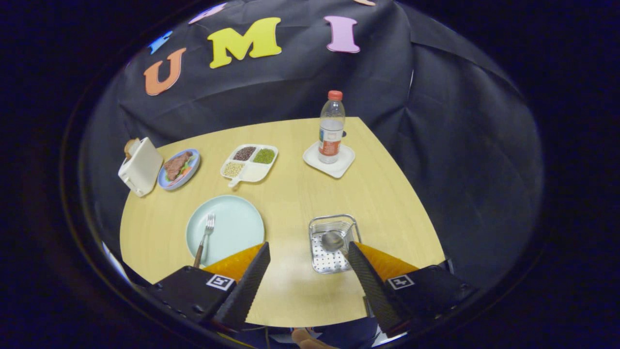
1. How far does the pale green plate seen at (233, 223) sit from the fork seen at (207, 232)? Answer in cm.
A straight line from the fork seen at (207, 232) to the pale green plate seen at (233, 223) would be 7.7 cm long.
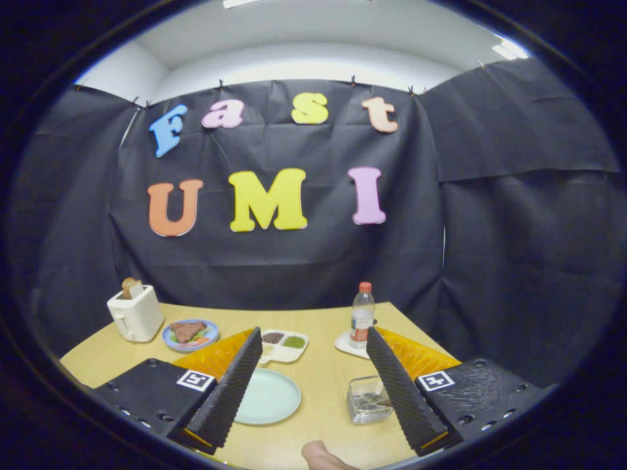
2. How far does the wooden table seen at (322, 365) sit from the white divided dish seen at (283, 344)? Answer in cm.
A straight line from the white divided dish seen at (283, 344) to the wooden table seen at (322, 365) would be 14.5 cm long.
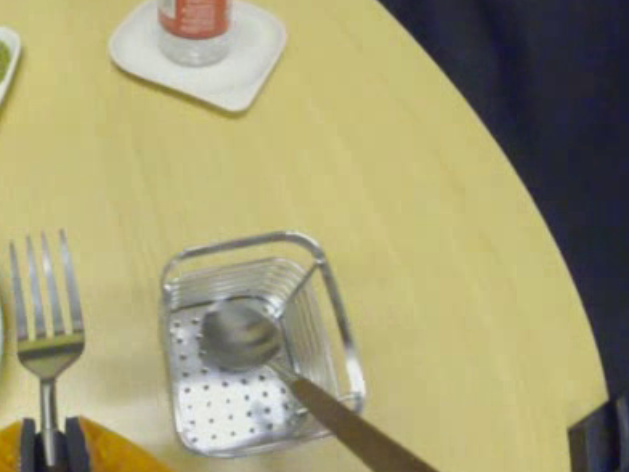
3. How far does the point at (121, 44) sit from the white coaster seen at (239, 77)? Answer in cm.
A straight line from the white coaster seen at (239, 77) to the point at (121, 44) would be 11.2 cm long.
